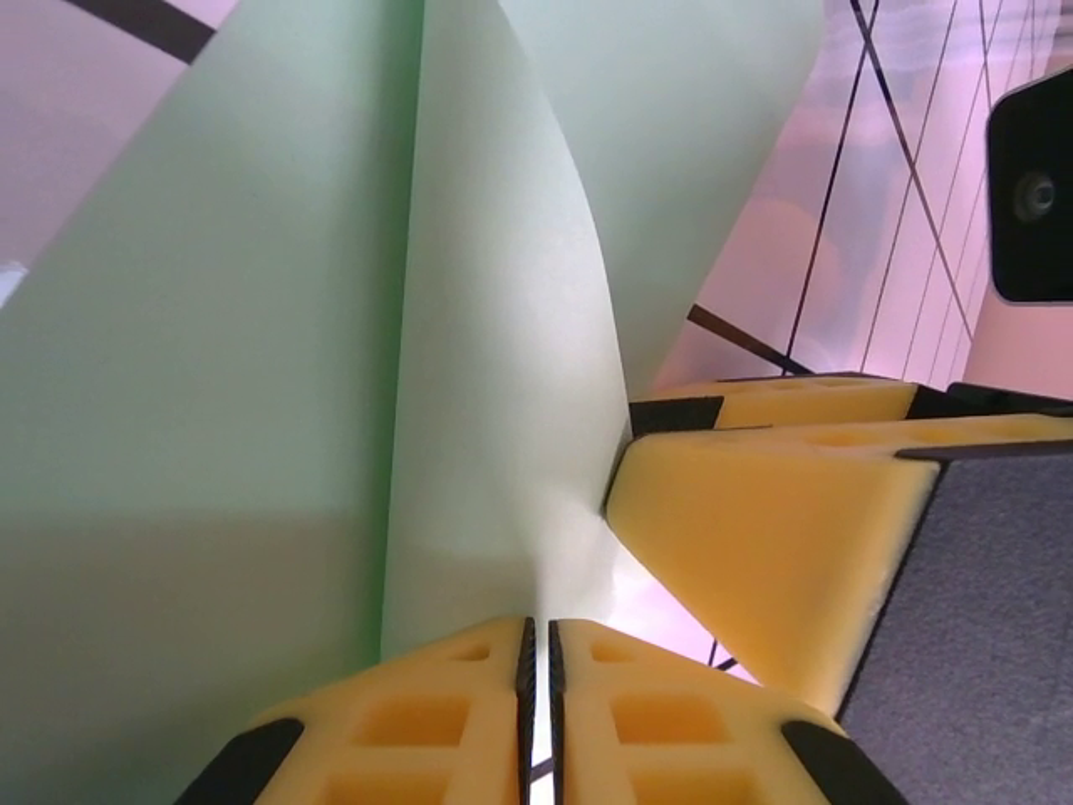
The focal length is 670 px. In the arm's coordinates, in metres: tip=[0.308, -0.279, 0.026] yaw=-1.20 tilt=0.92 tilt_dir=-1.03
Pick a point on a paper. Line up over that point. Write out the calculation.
Paper: at (336, 336)
Spot straight below the gripper: (495, 624)
Offset right in the picture: about -0.017 m
Offset up in the picture: about 0.045 m
Picture right, in the arm's axes = (cos(yaw), sin(yaw)) = (cos(-1.20), sin(-1.20)) = (0.362, -0.932)
Picture up, in the arm's axes = (-sin(yaw), cos(yaw)) = (0.932, 0.362)
Move = offset right * picture right + offset up * picture up = -0.017 * (0.362, -0.932) + 0.045 * (0.932, 0.362) = (0.036, 0.032) m
Goal = tip + move = (0.308, -0.279) + (0.036, 0.032) = (0.344, -0.247) m
Distance to move = sqrt(0.036^2 + 0.032^2) = 0.048 m
Lined up already (within 0.02 m)? 0.048 >= 0.02, so no
